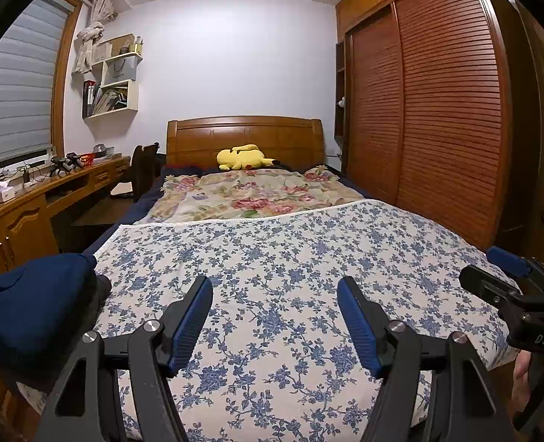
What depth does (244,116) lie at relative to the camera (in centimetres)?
192.7

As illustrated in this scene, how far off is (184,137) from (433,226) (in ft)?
6.342

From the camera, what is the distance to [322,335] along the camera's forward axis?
1.313ft

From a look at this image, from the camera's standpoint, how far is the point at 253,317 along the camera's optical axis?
0.452 meters

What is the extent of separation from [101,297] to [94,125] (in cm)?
214.1

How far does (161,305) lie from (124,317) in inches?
3.81

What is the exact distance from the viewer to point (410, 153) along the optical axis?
3.469 feet

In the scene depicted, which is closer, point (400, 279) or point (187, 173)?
point (400, 279)

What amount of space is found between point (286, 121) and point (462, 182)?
1.596m

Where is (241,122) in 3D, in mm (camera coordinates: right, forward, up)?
(-271, 1909, 871)

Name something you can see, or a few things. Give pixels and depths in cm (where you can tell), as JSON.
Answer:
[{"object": "dark navy garment", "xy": [33, 300]}, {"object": "wooden headboard", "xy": [243, 132], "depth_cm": 191.2}, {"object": "pink-flowered quilt", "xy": [250, 196], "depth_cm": 131.7}, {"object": "slatted wardrobe", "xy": [430, 113], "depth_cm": 84.8}, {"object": "yellow plush toy", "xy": [243, 156], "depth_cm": 179.0}, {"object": "blue-flowered bedspread", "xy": [280, 257], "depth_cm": 70.0}]

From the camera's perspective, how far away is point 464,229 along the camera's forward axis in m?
0.755

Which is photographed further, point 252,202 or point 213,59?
point 213,59

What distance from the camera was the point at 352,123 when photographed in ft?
5.419

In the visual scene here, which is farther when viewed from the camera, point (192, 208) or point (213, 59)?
point (213, 59)

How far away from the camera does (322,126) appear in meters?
2.067

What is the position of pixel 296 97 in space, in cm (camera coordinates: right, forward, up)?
(22.3, 194.1, 115.7)

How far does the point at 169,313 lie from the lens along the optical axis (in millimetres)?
90
